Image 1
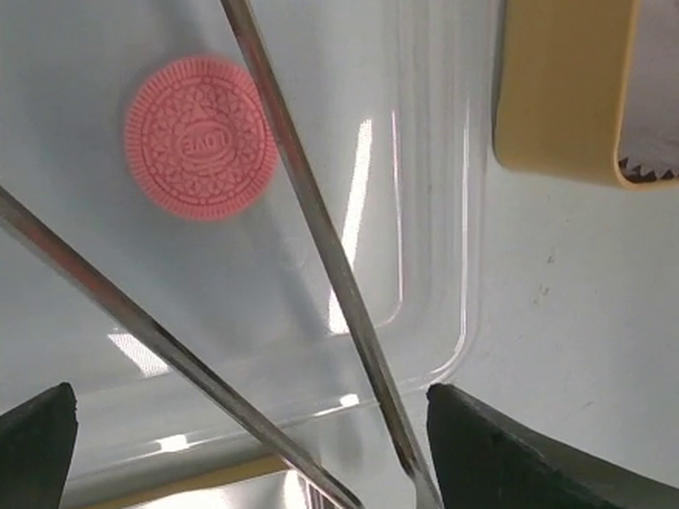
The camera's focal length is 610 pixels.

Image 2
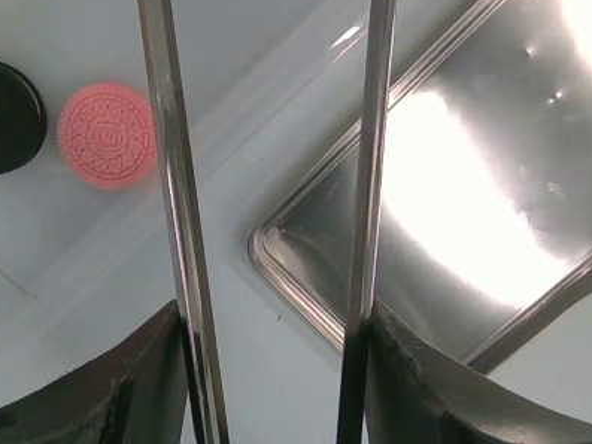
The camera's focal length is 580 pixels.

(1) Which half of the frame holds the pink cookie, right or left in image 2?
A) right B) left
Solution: B
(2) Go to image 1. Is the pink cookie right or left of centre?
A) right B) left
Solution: B
